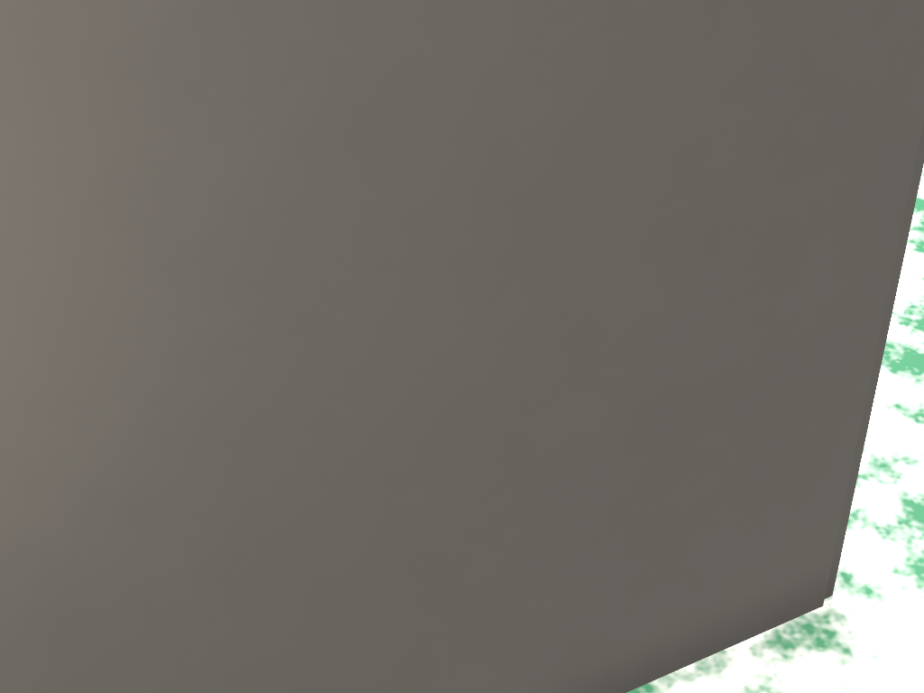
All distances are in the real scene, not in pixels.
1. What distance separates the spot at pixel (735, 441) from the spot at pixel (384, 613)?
0.179 meters
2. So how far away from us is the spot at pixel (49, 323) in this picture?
0.646 meters
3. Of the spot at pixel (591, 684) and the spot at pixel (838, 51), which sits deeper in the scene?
the spot at pixel (591, 684)
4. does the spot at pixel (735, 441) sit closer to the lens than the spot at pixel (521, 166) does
no
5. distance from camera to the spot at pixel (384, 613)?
0.824 meters
